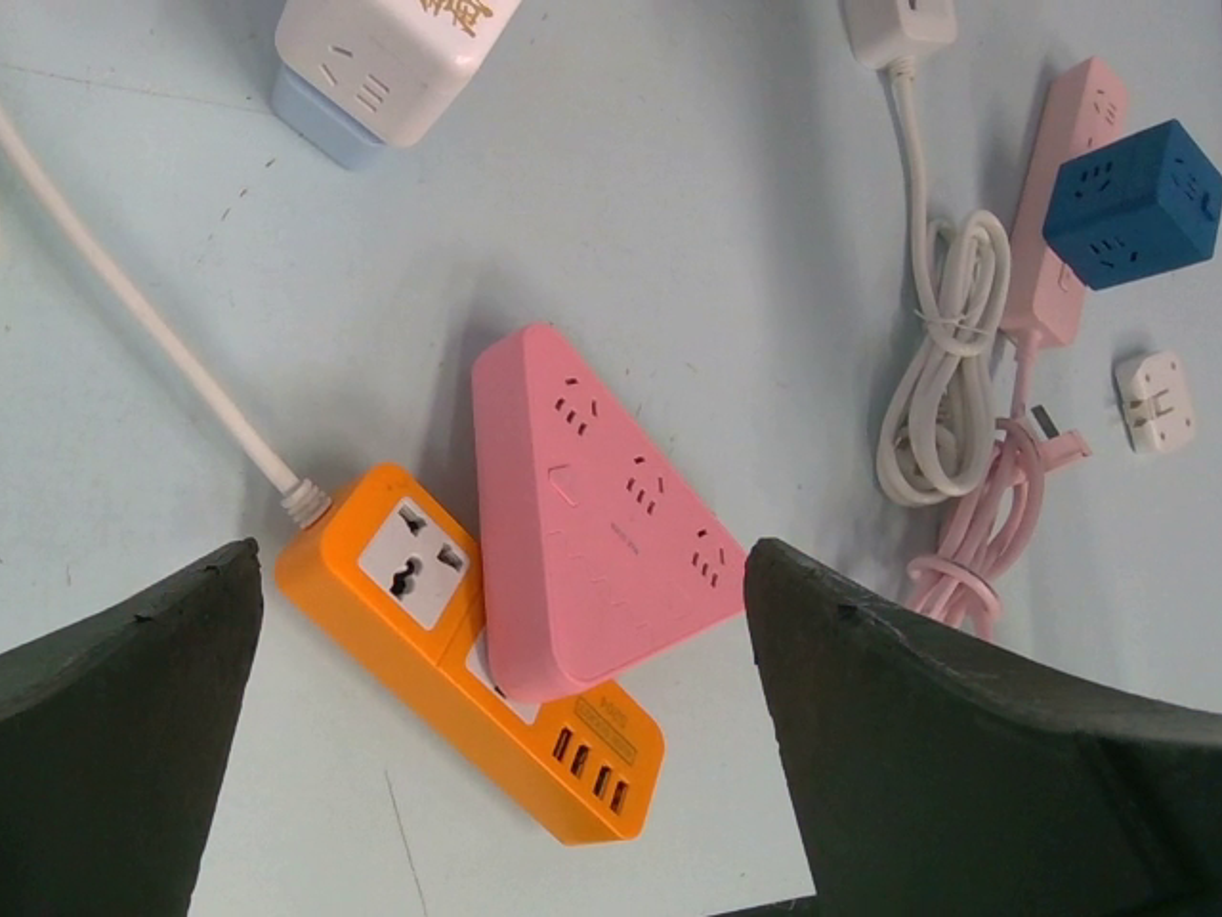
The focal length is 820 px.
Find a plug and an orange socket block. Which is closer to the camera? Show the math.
Plug: pixel (1154, 386), depth: about 53.9 cm
Orange socket block: pixel (568, 753), depth: about 28.5 cm
Depths: 28.5 < 53.9
Answer: orange socket block
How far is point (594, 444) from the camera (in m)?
0.304
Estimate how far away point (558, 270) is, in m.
0.350
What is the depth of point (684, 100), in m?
0.392
